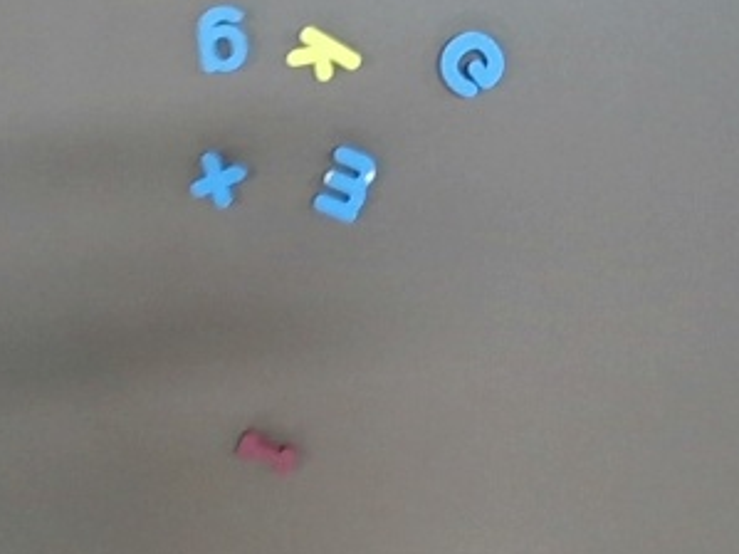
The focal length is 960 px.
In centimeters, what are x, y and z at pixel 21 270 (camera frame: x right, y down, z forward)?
(-19.0, -0.3, 51.3)

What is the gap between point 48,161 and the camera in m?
0.498

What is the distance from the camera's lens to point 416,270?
1.714ft

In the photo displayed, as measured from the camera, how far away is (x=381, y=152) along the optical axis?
50.4 cm

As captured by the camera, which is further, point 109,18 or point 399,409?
point 399,409

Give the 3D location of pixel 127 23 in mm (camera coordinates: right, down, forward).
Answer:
(-124, -129, 480)

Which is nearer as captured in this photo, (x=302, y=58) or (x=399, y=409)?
(x=302, y=58)

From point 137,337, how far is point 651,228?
28.7 centimetres

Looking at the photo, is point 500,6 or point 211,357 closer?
point 500,6

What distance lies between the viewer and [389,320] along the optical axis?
53.0 cm

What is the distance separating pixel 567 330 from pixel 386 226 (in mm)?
117

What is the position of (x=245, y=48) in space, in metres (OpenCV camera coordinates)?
(-0.063, -0.117, 0.485)

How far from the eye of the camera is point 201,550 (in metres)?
0.564

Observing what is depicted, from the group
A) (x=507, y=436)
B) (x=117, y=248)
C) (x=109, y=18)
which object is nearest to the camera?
(x=109, y=18)

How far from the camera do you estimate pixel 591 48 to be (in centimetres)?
49.4

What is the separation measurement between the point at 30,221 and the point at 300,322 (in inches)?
6.11

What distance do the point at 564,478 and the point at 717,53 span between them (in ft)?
0.820

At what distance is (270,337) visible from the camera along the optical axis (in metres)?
0.530

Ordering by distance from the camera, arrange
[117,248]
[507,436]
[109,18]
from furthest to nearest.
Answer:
[507,436] → [117,248] → [109,18]

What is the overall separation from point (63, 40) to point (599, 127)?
28.2cm

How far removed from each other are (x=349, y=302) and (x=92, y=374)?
0.150m

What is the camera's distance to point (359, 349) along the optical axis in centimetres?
53.4

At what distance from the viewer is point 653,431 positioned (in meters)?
0.555
